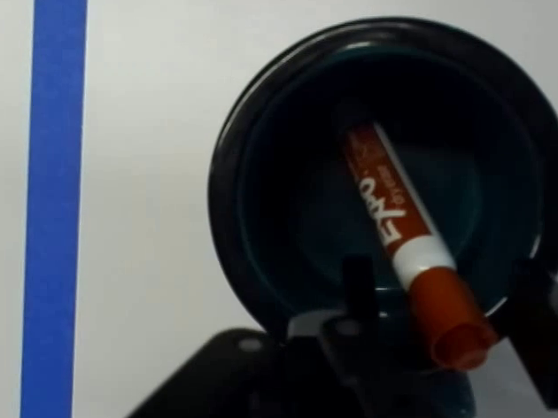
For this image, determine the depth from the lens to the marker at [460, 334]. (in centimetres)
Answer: 16.6
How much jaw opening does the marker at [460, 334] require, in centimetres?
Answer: 1.6
